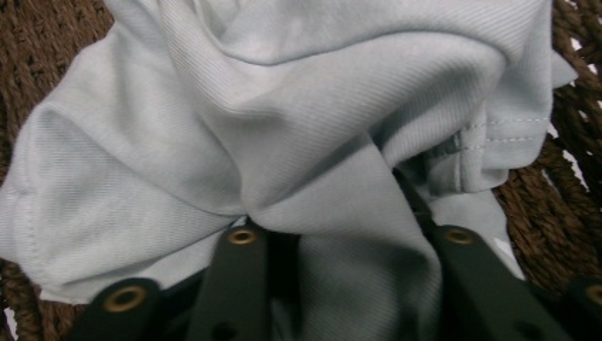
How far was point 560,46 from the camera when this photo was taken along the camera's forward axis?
14.8 cm

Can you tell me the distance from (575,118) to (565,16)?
0.06 meters

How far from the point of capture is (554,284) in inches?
5.11

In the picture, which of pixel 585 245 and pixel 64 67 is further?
pixel 64 67

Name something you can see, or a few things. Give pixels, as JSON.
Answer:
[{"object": "cloth", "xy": [284, 107]}]

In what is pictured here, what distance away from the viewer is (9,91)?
6.39 inches

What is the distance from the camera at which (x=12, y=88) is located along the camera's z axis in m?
0.16

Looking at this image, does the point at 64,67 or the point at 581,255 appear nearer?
the point at 581,255

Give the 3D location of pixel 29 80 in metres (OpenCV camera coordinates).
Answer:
(-0.145, -0.048, 0.163)

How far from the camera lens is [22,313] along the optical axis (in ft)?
0.47

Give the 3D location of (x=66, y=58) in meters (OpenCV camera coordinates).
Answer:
(-0.127, -0.060, 0.164)

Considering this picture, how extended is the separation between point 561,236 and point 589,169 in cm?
3.2

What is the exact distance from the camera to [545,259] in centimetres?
13.2

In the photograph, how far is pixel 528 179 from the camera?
0.14m

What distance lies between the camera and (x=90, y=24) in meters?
0.17

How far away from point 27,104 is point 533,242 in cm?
25.5

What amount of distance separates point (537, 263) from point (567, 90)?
79 mm
